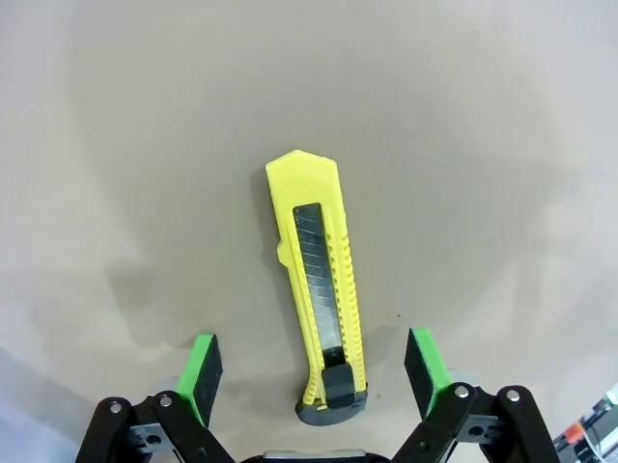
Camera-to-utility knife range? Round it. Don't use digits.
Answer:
five inches
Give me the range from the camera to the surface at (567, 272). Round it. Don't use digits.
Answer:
six inches
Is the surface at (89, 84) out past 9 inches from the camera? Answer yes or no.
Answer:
no
